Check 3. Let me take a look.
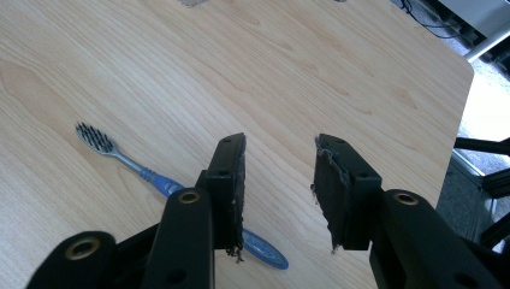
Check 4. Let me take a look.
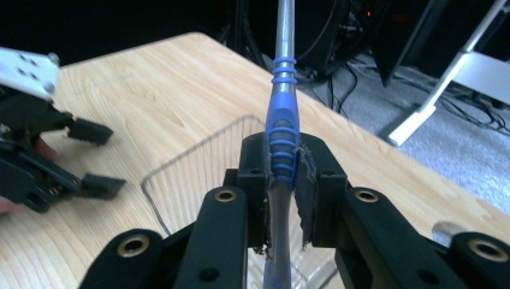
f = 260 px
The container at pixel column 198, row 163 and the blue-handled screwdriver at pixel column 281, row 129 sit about 9.2cm from each other.
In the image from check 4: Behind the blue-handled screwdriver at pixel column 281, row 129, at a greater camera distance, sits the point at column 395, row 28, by 136.9cm.
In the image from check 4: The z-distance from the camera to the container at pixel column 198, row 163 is 17.9cm.
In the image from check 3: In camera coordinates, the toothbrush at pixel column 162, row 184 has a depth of 18.5cm.
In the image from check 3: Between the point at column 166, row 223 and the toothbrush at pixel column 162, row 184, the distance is 13.1cm.
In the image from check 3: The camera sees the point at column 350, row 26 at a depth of 36.1cm.
